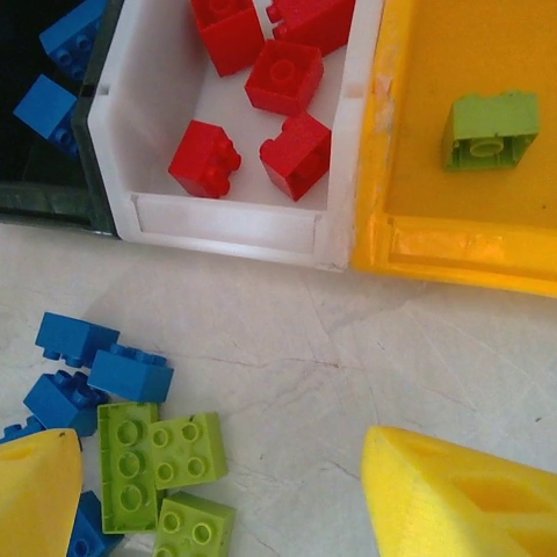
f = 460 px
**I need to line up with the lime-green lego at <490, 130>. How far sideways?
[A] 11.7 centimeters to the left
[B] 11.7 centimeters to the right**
B

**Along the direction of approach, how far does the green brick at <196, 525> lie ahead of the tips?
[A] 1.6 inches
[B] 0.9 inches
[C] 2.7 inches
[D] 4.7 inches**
C

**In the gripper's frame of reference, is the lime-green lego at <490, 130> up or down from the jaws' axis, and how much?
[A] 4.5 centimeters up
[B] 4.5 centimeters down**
A

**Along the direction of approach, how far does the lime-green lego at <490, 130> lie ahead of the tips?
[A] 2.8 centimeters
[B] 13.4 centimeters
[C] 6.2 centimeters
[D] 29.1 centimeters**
B

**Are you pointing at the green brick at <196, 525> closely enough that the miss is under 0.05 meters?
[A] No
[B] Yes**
A

